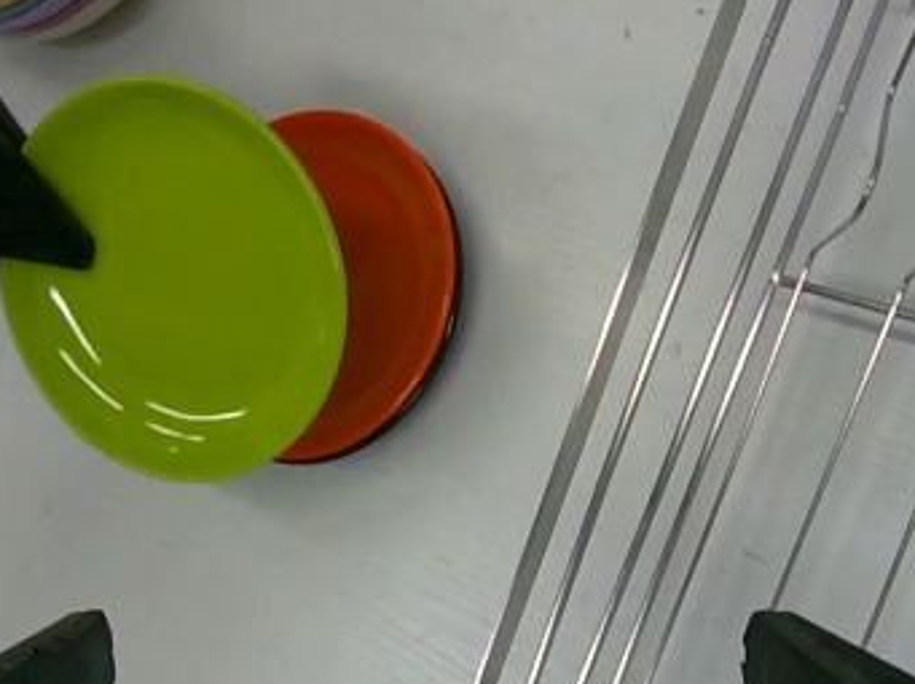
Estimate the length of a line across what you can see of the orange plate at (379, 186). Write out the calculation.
Physical size ≈ 13.5 cm
Edge pixels: (364, 120), (372, 439)
Size in the image = √((372 - 364)² + (439 - 120)²) = 319 px
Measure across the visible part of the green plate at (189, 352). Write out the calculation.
Physical size ≈ 15.1 cm
Edge pixels: (137, 468), (216, 93)
Size in the image = √((216 - 137)² + (468 - 93)²) = 383 px
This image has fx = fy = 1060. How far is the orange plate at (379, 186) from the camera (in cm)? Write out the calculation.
Depth = focal length × physical size / size in the image = 1060 × 13.5 / 319 = 44.9 cm
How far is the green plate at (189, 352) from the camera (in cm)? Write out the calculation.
Depth = focal length × physical size / size in the image = 1060 × 15.1 / 383 = 41.8 cm
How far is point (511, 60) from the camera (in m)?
0.436
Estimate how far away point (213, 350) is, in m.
0.417
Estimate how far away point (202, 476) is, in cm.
42.1
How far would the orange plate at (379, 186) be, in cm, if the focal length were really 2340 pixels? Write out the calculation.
Depth = focal length × physical size / size in the image = 2340 × 13.5 / 319 = 99.0 cm
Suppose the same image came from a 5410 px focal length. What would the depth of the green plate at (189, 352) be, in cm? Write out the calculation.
Depth = focal length × physical size / size in the image = 5410 × 15.1 / 383 = 213.3 cm
